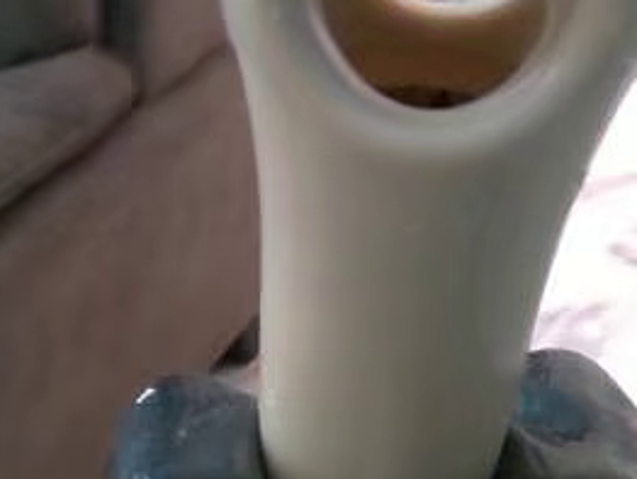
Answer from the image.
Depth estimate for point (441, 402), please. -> About 72 mm.
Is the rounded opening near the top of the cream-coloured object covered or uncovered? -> It is uncovered.
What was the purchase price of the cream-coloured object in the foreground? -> The photo does not show what the object cost.
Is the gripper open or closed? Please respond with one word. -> Open
